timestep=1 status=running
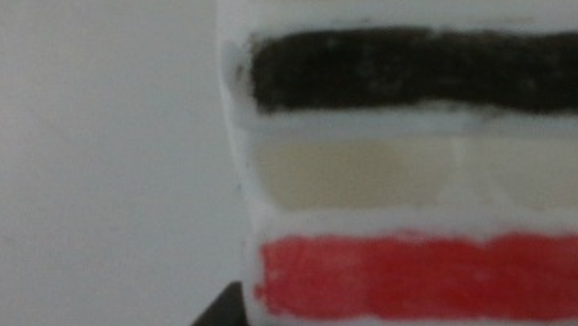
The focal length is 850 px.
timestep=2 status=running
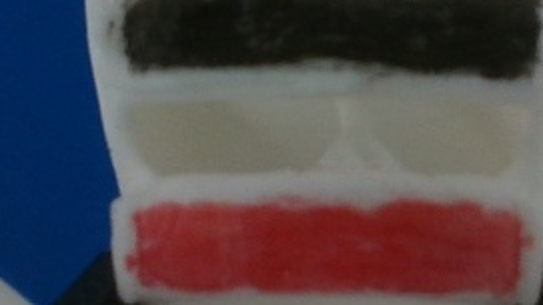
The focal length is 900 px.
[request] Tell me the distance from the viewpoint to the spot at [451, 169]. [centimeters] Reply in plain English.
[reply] The distance between the lens and the spot at [451, 169] is 9.6 cm.
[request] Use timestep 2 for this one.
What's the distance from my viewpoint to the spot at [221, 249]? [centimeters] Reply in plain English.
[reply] The distance between the lens and the spot at [221, 249] is 9.4 cm.
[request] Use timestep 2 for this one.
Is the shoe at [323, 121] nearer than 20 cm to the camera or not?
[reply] yes
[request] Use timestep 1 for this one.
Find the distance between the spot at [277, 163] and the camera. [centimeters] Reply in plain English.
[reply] The spot at [277, 163] sits 9.1 cm from the camera.
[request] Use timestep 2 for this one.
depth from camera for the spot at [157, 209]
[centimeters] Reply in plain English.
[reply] Seen from the camera, the spot at [157, 209] lies at a depth of 9.4 cm.
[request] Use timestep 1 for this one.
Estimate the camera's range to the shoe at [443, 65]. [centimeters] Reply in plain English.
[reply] From where the picture was taken, the shoe at [443, 65] is about 8.4 cm away.
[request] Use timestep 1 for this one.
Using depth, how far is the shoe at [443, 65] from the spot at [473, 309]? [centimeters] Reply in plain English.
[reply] Measured point to point, the shoe at [443, 65] and the spot at [473, 309] are 2.5 cm apart.
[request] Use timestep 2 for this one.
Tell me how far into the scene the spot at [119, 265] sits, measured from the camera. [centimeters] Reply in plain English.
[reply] The estimated depth of the spot at [119, 265] from the camera is 10.2 cm.
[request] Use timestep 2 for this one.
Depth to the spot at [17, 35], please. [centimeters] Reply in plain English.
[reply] The spot at [17, 35] has a depth from the camera of 18.7 cm.
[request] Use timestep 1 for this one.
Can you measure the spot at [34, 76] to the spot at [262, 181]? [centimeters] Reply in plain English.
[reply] The direct distance between the spot at [34, 76] and the spot at [262, 181] works out to 7.6 cm.
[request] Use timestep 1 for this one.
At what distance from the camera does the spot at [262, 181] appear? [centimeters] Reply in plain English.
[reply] The camera sees the spot at [262, 181] at a depth of 9.2 cm.
